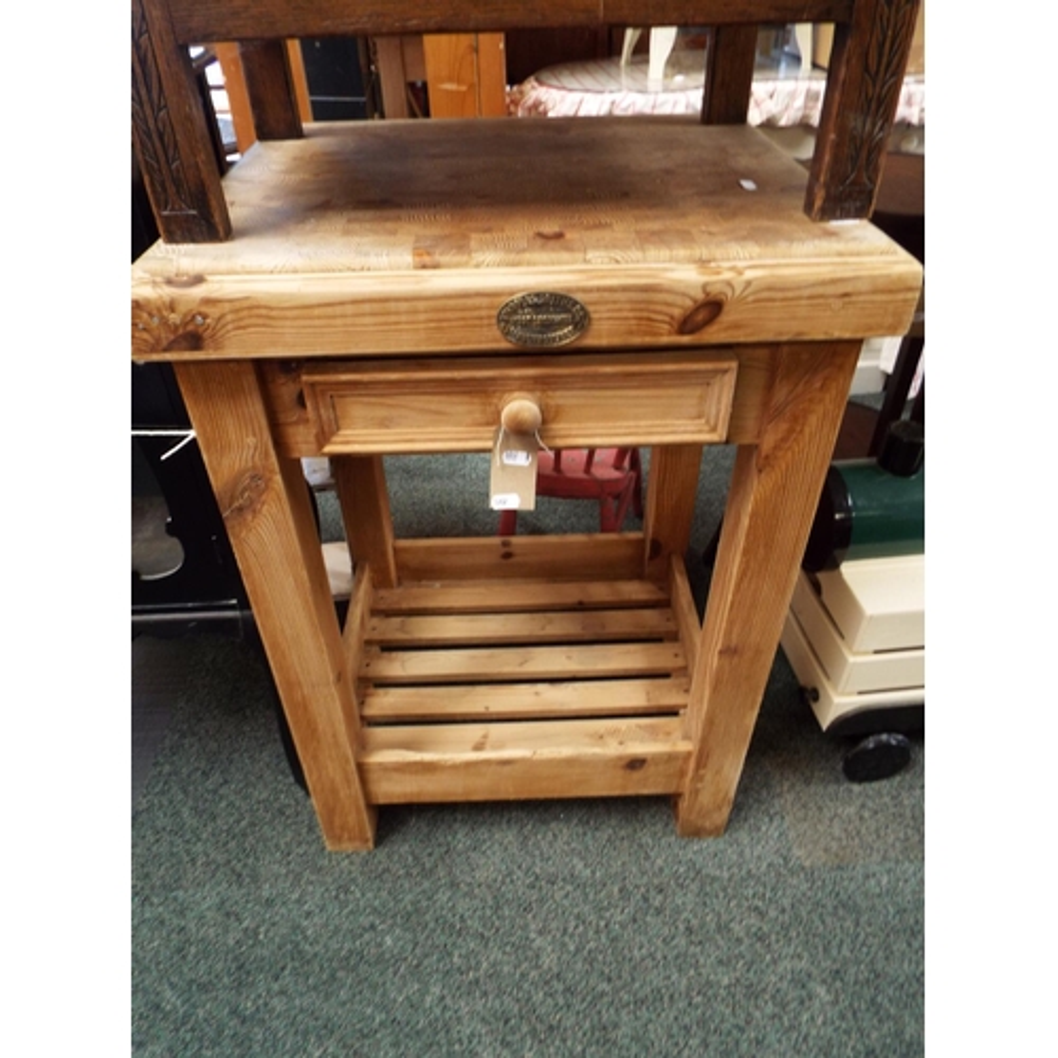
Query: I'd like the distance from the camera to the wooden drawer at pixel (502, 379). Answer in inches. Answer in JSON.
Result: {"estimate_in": 34.2}
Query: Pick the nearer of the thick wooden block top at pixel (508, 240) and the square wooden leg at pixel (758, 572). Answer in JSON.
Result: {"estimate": "thick wooden block top"}
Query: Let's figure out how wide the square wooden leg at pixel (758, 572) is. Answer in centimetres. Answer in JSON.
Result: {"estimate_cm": 7.8}
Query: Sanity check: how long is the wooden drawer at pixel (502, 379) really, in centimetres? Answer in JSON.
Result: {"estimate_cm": 36.8}
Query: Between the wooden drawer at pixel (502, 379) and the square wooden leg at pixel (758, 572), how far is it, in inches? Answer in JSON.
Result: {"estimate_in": 13.3}
